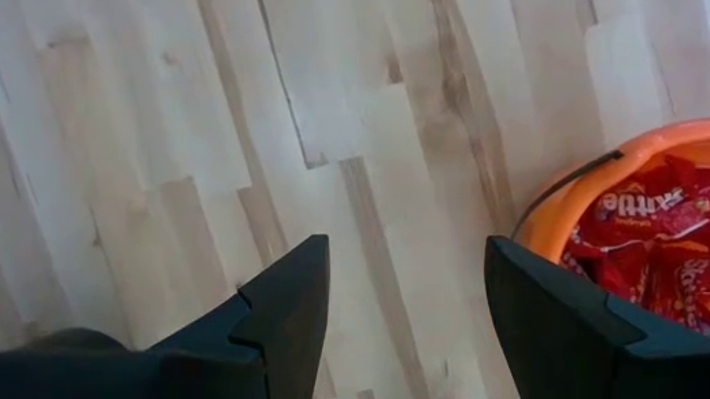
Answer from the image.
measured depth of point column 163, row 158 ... 35 cm
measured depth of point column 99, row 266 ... 37 cm
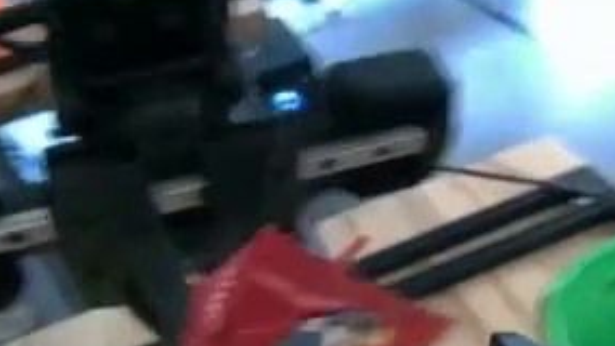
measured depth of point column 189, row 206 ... 22 cm
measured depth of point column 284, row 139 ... 22 cm
